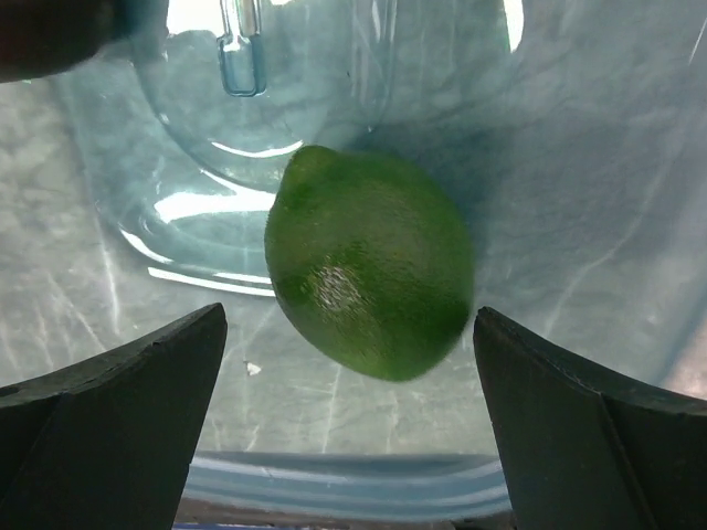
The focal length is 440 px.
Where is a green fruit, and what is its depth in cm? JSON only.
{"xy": [369, 256], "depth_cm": 12.0}
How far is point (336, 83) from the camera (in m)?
0.16
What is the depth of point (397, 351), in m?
0.13
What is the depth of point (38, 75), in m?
0.14
